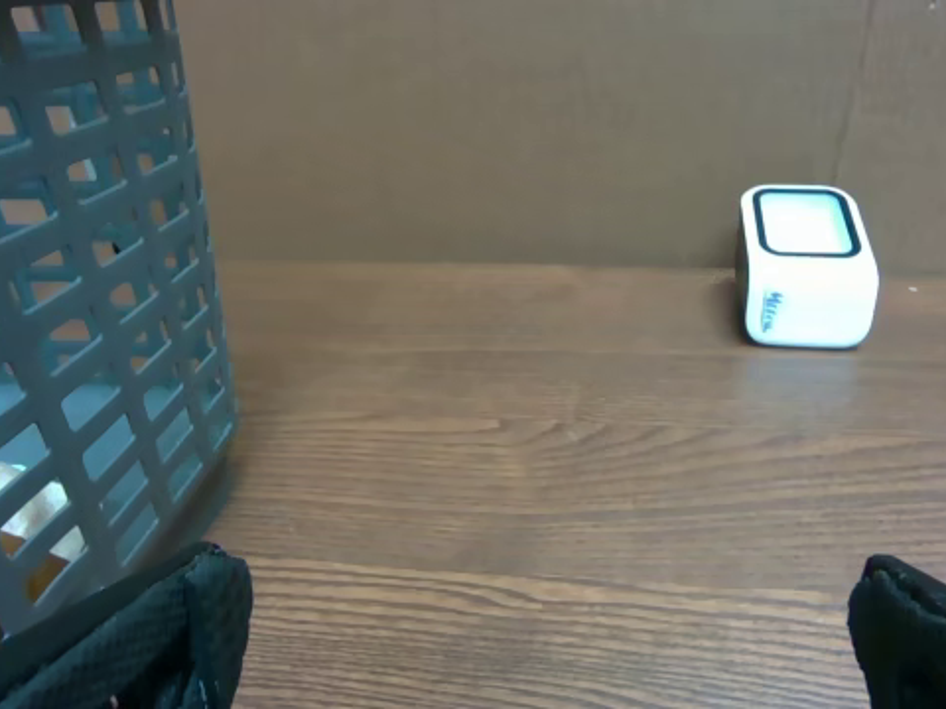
Teleop check — nudging the hand 0.064 m forward, would it still be short of the grey basket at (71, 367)? (Y/N)
Y
If you want to line up with the grey basket, is it a left or a right move?
left
